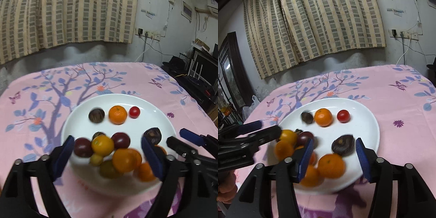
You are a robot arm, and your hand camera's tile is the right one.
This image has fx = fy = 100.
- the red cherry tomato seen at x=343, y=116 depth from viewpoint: 9.3in
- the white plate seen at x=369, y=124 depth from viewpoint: 7.7in
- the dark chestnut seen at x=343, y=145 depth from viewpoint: 6.6in
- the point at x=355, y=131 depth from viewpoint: 8.4in
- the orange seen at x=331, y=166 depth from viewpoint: 5.3in
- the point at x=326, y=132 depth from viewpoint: 9.4in
